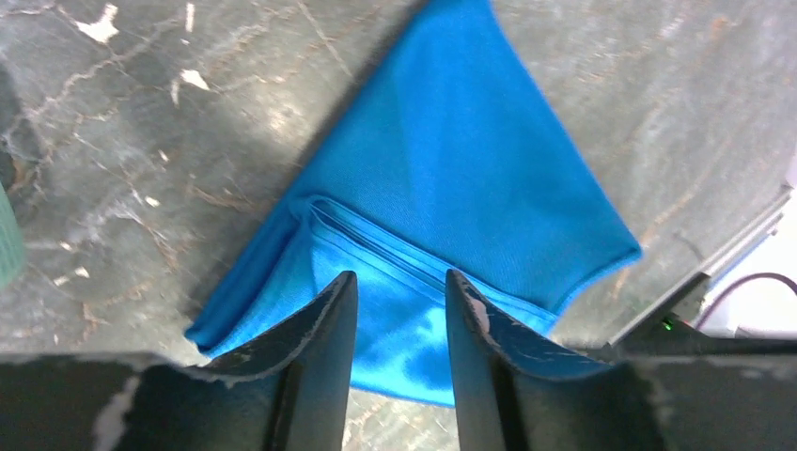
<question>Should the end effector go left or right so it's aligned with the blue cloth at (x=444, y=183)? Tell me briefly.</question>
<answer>Should be right.</answer>
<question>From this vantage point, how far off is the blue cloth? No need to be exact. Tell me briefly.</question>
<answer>About 0.20 meters.</answer>
